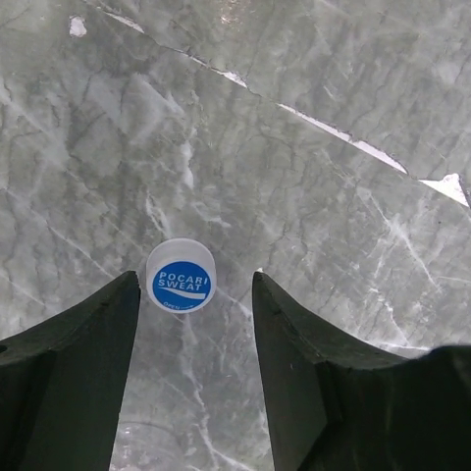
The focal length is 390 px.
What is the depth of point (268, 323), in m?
0.106
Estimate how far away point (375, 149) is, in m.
0.156
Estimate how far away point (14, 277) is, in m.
0.171
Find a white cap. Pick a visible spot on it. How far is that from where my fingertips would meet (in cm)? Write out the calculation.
Where the fingertips would meet: at (193, 281), depth ~ 14.9 cm
White cap: at (182, 265), depth ~ 15.7 cm
Ahead = object depth - fingertip depth = 15.7 - 14.9 = 0.8 cm
Right of the fingertips ~ -0.5 cm
Down from the fingertips ~ -0.5 cm
Distance = sqrt(ahead**2 + right**2 + down**2) = sqrt(0.8**2 + (-0.5)**2 + (-0.5)**2) = 1.1 cm
